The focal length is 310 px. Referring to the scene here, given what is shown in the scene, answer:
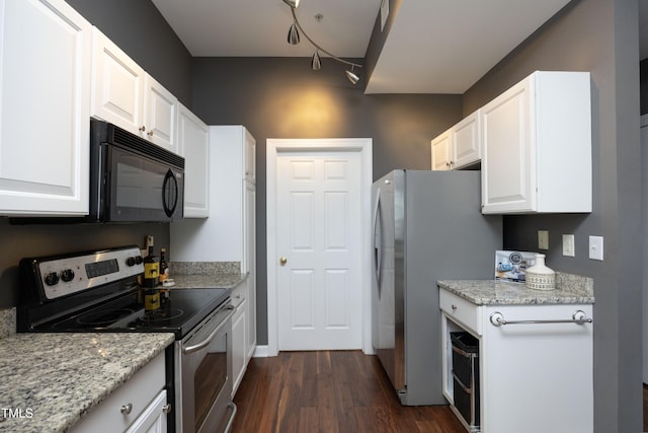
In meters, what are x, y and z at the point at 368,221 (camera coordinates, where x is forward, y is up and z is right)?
(3.03, -0.05, 0.43)

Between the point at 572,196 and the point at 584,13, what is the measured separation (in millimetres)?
976

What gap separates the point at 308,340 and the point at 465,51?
284cm

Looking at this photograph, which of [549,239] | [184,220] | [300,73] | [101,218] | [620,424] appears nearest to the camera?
[101,218]

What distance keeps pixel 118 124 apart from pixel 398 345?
83.5 inches

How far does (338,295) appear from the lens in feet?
10.2

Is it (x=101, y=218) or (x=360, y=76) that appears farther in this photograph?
(x=360, y=76)

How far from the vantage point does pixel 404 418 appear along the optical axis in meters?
2.05

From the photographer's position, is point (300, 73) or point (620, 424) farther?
point (300, 73)

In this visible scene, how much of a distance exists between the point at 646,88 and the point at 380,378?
10.3ft

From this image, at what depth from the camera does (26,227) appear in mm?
1299

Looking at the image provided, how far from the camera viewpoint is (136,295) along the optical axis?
71.8 inches

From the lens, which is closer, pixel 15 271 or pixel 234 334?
pixel 15 271

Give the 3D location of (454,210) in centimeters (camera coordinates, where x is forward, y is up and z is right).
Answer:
(220, 4, 92)

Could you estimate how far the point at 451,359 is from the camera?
2115 mm

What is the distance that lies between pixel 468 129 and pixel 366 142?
97 centimetres

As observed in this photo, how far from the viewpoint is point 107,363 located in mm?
960

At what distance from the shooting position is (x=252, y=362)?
9.36 ft

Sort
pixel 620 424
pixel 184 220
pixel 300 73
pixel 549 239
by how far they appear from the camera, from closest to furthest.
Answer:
pixel 620 424, pixel 549 239, pixel 184 220, pixel 300 73

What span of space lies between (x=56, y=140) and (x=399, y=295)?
6.59 ft

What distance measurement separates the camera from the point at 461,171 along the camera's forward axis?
7.28 ft

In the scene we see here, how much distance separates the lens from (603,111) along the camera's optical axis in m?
1.57

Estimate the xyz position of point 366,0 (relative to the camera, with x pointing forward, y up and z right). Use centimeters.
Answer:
(226, 156, 30)
